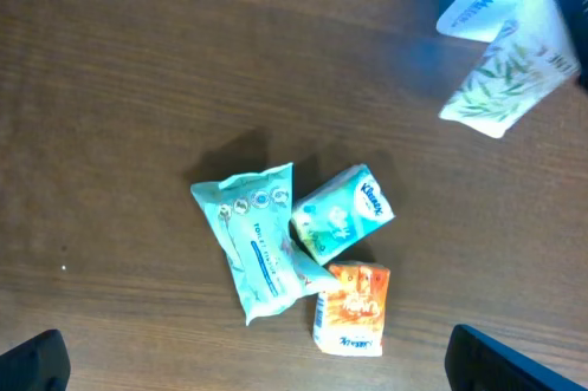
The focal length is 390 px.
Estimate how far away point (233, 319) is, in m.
0.329
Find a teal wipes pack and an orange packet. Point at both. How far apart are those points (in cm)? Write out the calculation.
Teal wipes pack: at (244, 202), depth ≈ 29.3 cm
Orange packet: at (349, 320), depth ≈ 31.2 cm
Difference in the image plane ≈ 12.8 cm
Depth difference = 31.2 - 29.3 = 1.9 cm
Distance = √(difference in the image plane² + depth difference²) = √(12.8² + 1.9²) = 12.9 cm
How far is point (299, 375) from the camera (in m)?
0.338
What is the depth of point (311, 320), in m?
0.337
